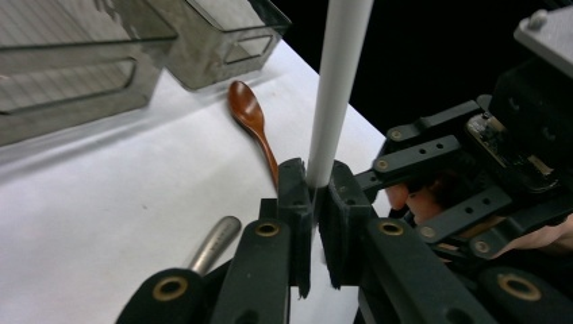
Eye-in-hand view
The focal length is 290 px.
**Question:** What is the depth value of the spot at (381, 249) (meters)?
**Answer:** 0.063 meters

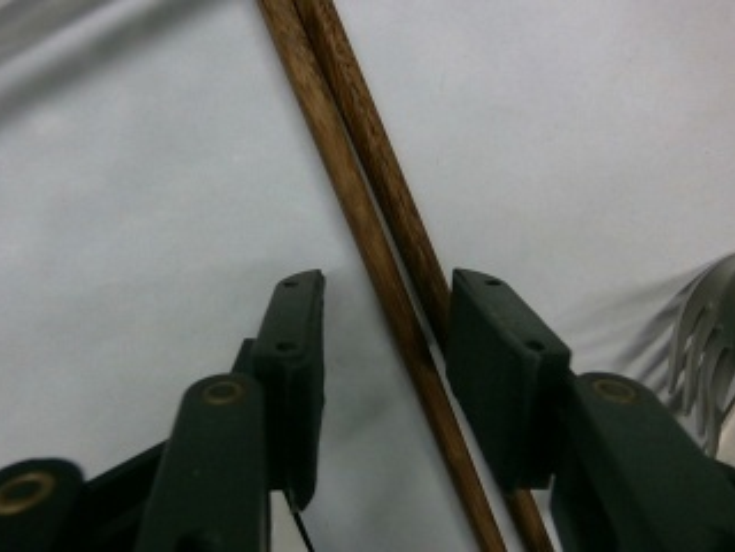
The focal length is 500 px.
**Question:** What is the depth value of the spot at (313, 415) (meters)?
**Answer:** 0.074 meters

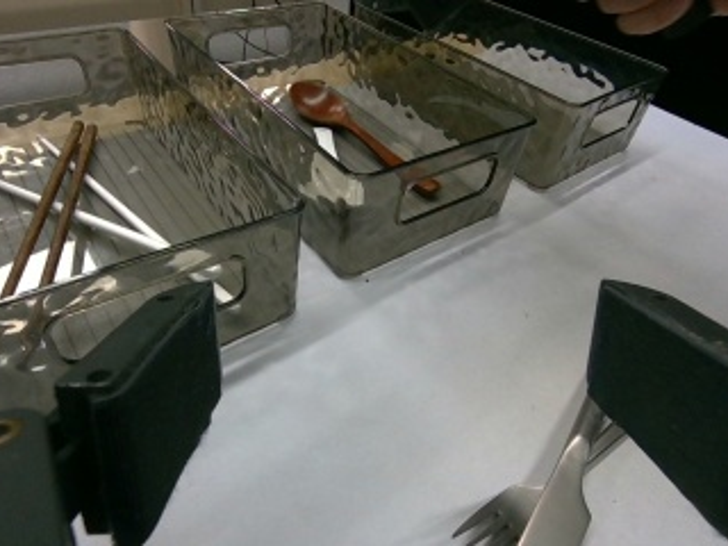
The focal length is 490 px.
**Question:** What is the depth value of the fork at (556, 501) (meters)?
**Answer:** 0.218 meters

